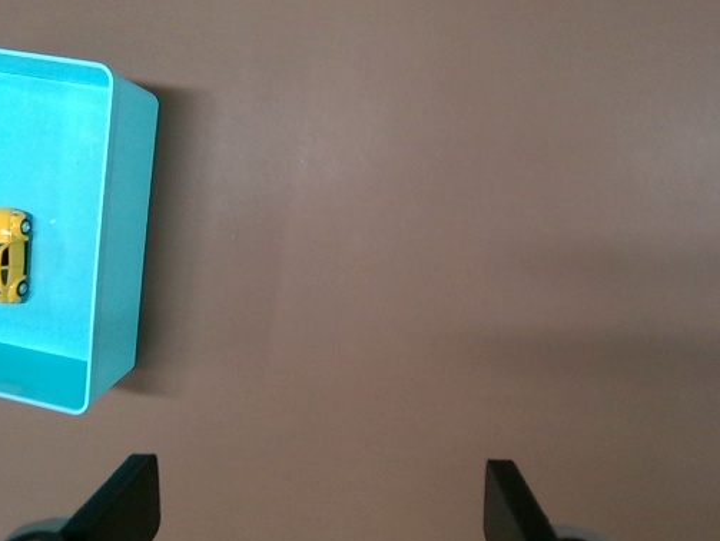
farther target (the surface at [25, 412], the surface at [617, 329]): The surface at [25, 412]
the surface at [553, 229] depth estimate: 20.9 inches
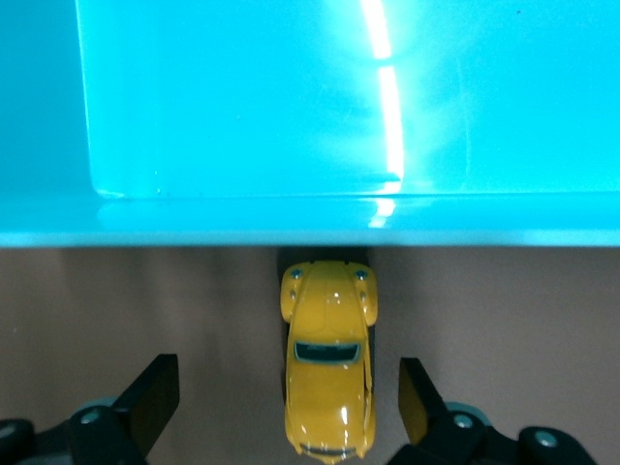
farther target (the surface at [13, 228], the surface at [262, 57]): The surface at [262, 57]
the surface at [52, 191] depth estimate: 6.9 inches
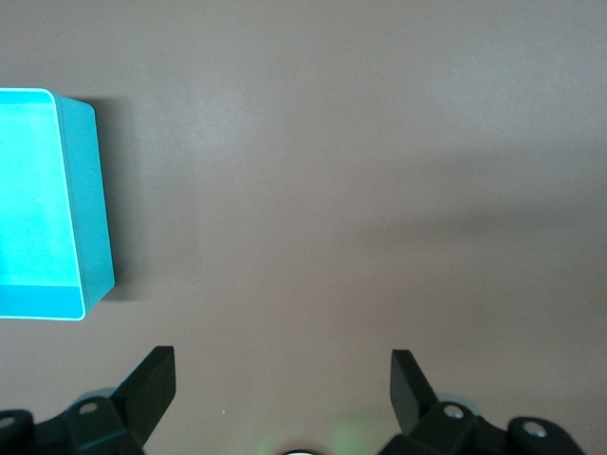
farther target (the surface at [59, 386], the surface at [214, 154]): The surface at [59, 386]
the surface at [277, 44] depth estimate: 20.7 inches
